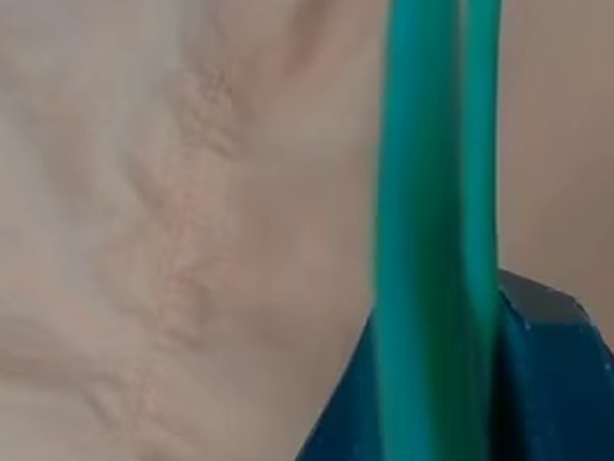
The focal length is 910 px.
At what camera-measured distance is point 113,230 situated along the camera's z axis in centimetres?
18.2

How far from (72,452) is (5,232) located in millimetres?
48

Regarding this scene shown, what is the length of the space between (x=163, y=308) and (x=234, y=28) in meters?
0.059

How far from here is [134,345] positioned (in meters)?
0.175

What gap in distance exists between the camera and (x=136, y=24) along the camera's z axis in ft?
0.648

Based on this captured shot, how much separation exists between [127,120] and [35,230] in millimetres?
29

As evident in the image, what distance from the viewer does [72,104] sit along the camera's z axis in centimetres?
19.7

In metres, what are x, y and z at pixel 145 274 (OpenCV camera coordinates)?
(-0.031, 0.009, 0.179)

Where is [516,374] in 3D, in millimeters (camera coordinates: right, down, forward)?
(17, 11, 70)

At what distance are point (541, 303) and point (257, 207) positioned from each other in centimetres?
10.7

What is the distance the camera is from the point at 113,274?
0.590 ft

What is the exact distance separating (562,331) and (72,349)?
12.7 cm

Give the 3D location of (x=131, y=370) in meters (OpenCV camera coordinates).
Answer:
(-0.033, 0.027, 0.174)

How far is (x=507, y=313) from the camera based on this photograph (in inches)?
2.96

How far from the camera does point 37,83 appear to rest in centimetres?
20.1

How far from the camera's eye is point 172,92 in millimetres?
186

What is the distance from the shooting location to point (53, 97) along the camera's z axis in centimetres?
19.9
